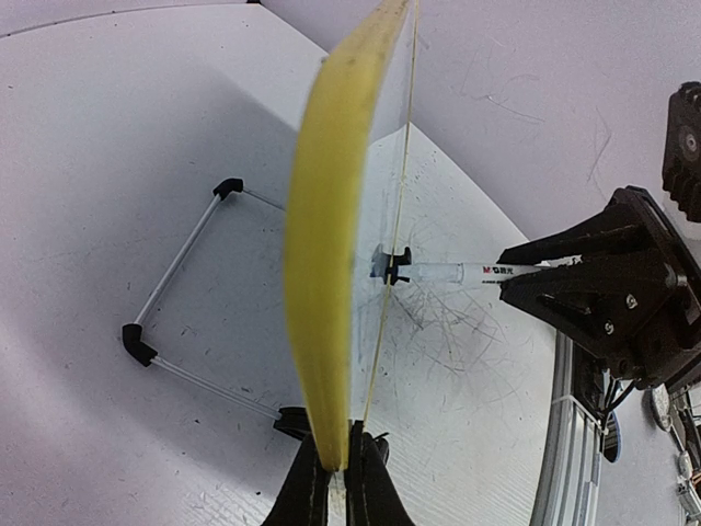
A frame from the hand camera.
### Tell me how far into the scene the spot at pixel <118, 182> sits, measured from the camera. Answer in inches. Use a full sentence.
Along the camera's viewing axis, the spot at pixel <118, 182> is 9.1 inches out.

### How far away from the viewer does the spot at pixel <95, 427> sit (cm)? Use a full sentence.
The z-distance from the camera to the spot at pixel <95, 427> is 14.9 centimetres.

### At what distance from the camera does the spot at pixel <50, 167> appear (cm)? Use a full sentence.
Along the camera's viewing axis, the spot at pixel <50, 167> is 20.5 centimetres out.

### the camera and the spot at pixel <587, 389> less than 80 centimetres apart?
Yep

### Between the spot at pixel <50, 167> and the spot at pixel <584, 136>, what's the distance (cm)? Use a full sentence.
The segment joining the spot at pixel <50, 167> and the spot at pixel <584, 136> has a length of 64.7 centimetres.

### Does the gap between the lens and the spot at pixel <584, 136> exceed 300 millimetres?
Yep

